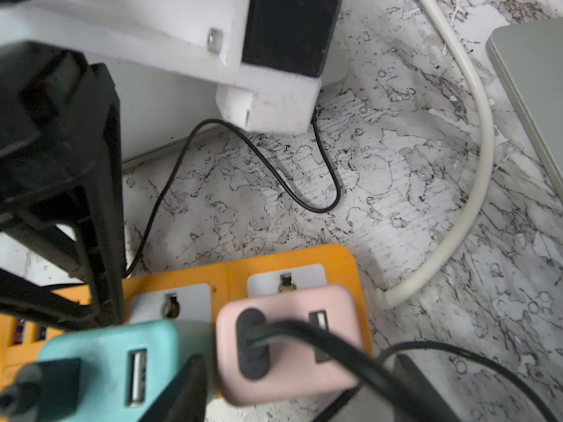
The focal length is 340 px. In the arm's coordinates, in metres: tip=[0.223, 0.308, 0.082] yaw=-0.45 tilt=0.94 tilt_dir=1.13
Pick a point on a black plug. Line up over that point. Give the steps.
Black plug: at (44, 389)
Spot straight below the gripper: (303, 379)
Error right in the image ≈ -0.062 m
Error up in the image ≈ -0.002 m
Image right, in the arm's axes = (cos(yaw), sin(yaw)) = (cos(-0.45), sin(-0.45)) = (0.900, -0.435)
Image up, in the arm's axes = (-sin(yaw), cos(yaw)) = (0.435, 0.900)
Move = error right × image right + error up × image up = -0.062 × (0.900, -0.435) + (-0.002) × (0.435, 0.900) = (-0.057, 0.025) m
New position = tip + move = (0.223, 0.308) + (-0.057, 0.025) = (0.166, 0.333) m
Length of the move = √((-0.057)² + 0.025²) = 0.062 m
Lined up before the move (within 0.02 m)? 0.062 ≥ 0.02, so no
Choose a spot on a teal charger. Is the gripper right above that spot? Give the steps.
Teal charger: at (133, 358)
Spot straight below the gripper: (303, 379)
Error right in the image ≈ -0.046 m
Error up in the image ≈ 0.004 m
Image right, in the arm's axes = (cos(yaw), sin(yaw)) = (cos(-0.45), sin(-0.45)) = (0.900, -0.435)
Image up, in the arm's axes = (-sin(yaw), cos(yaw)) = (0.435, 0.900)
Move = error right × image right + error up × image up = -0.046 × (0.900, -0.435) + 0.004 × (0.435, 0.900) = (-0.040, 0.024) m
New position = tip + move = (0.223, 0.308) + (-0.040, 0.024) = (0.183, 0.332) m
Length of the move = √((-0.040)² + 0.024²) = 0.047 m
Lined up (within 0.02 m)? 0.047 ≥ 0.02, so no
